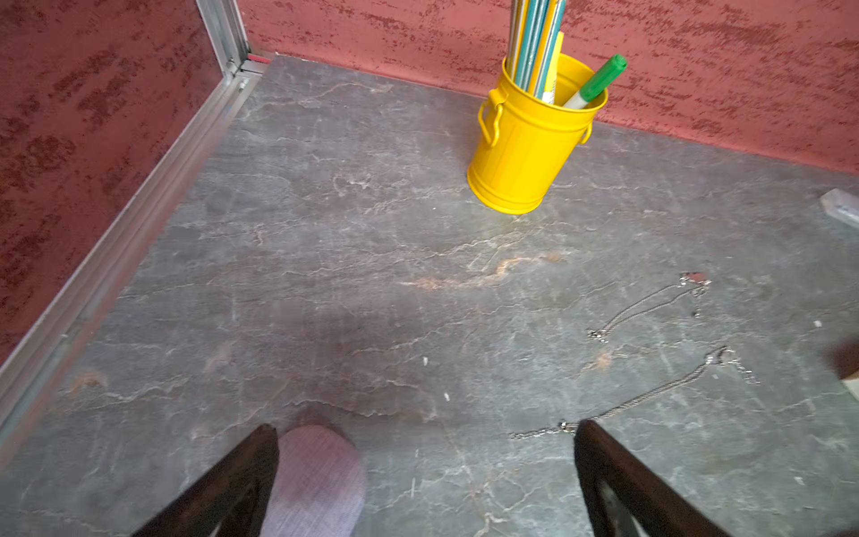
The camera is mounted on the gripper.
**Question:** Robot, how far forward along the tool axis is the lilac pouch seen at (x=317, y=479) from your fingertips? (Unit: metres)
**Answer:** 0.034

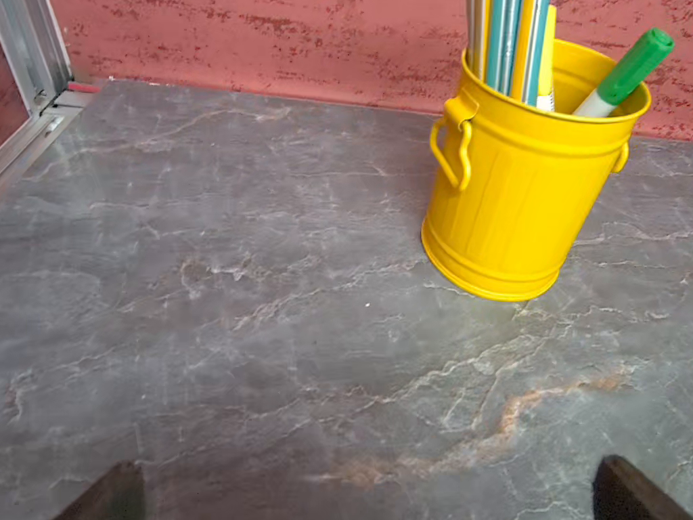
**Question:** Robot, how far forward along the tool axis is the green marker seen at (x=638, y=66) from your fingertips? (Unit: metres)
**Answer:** 0.166

